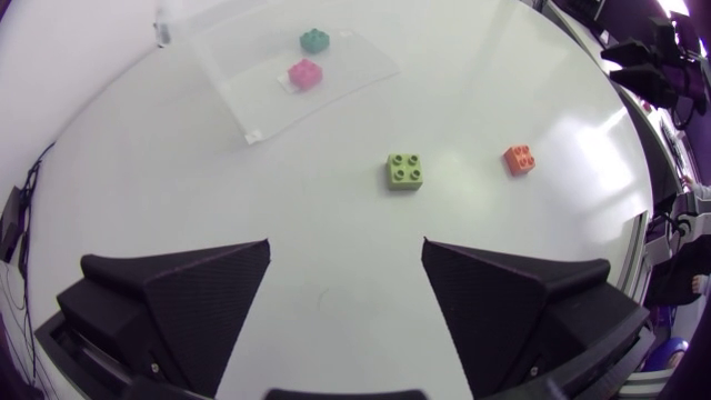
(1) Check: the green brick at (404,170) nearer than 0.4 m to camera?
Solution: yep
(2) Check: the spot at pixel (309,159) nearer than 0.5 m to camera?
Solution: yep
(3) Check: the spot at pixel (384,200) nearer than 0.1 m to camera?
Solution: nope
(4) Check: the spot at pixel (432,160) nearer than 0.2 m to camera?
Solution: nope
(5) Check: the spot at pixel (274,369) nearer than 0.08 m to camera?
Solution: nope
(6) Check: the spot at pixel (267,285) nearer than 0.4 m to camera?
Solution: yep
